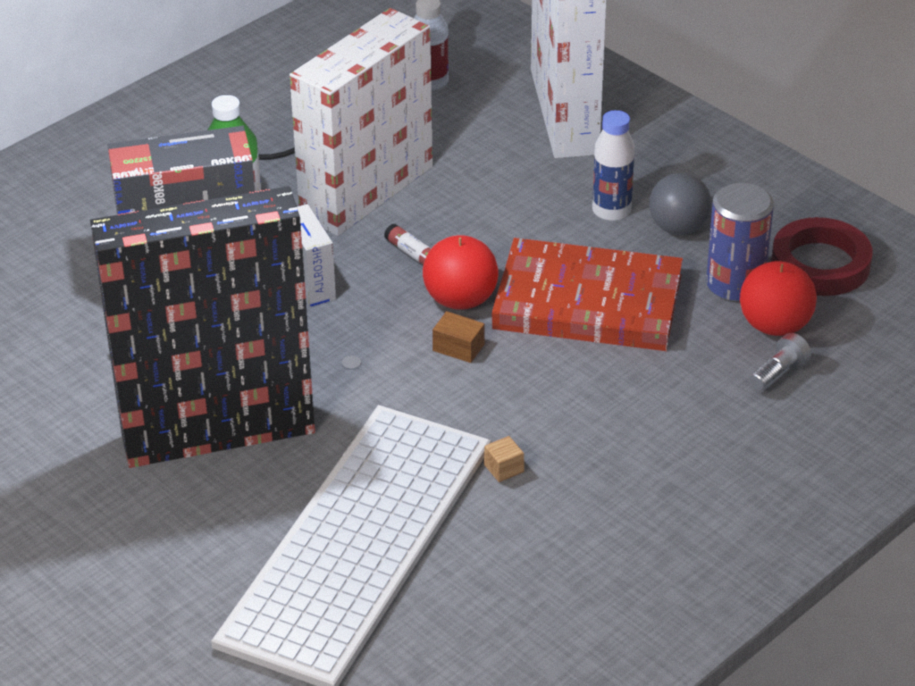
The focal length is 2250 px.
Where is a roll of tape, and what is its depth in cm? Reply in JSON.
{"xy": [832, 237], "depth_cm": 257.2}
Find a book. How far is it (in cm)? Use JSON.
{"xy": [588, 294], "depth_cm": 247.9}
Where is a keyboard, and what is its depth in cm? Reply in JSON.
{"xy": [352, 548], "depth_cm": 220.5}
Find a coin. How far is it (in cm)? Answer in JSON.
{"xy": [351, 363], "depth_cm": 243.1}
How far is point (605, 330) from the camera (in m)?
2.443
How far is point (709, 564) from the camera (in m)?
2.208
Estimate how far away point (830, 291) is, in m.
2.508
